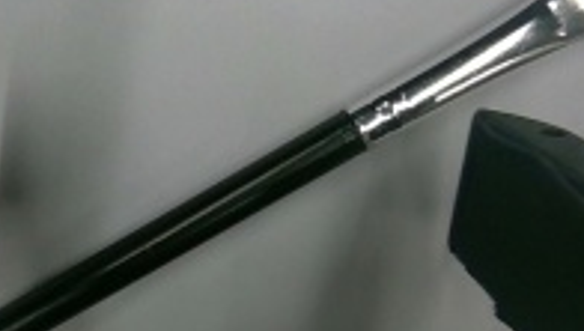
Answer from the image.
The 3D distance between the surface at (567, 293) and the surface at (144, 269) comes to 6 centimeters.
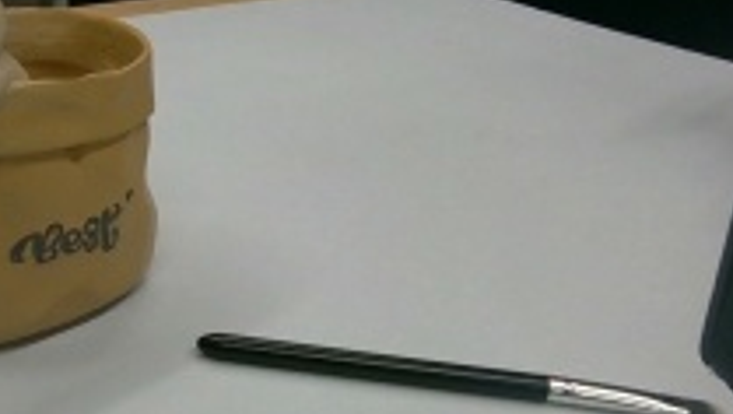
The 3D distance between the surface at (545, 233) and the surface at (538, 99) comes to 18 centimeters.
